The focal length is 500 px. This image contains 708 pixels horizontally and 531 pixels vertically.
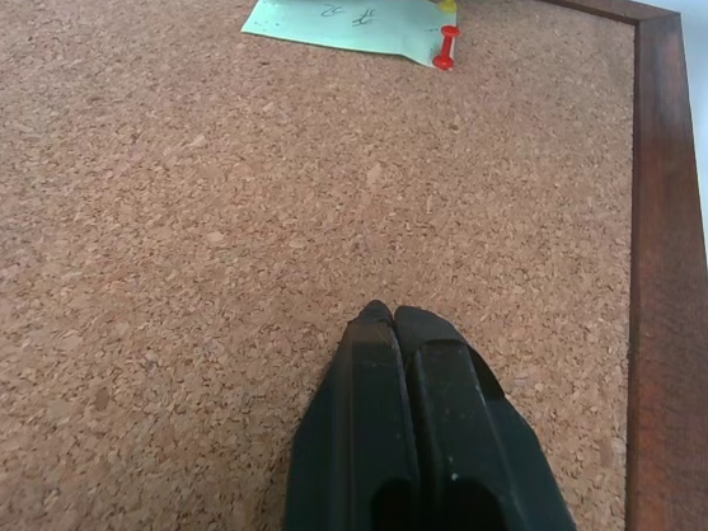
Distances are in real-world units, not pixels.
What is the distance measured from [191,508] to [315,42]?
153 mm

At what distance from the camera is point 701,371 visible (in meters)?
0.108

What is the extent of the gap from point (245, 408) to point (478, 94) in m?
0.127

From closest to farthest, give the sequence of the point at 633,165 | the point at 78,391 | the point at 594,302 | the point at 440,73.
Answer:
the point at 78,391
the point at 594,302
the point at 633,165
the point at 440,73

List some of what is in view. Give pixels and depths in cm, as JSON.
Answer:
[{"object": "green note", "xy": [346, 18], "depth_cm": 19.1}]

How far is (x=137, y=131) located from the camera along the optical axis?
5.46 inches

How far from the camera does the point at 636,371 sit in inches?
4.20

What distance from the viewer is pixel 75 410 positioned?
8.9 centimetres

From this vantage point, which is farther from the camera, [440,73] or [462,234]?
[440,73]

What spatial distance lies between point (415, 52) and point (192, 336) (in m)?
0.131

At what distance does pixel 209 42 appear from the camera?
0.561ft

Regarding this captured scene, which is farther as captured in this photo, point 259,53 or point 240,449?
point 259,53

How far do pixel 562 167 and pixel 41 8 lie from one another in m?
0.181

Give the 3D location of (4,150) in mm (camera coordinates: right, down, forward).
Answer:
(-90, -30, 129)

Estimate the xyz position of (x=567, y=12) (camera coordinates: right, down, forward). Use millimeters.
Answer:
(91, -108, 216)

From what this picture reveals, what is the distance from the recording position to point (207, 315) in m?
0.105

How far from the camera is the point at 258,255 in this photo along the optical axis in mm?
116

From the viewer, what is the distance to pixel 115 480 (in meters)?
0.083
